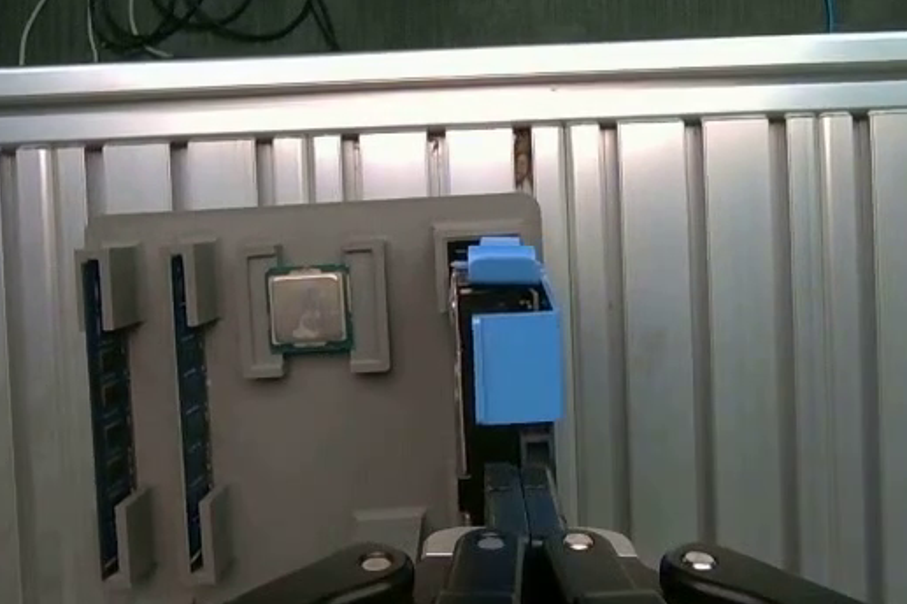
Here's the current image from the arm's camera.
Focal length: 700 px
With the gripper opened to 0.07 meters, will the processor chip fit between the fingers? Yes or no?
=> yes
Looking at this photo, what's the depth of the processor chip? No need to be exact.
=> roughly 0.30 meters
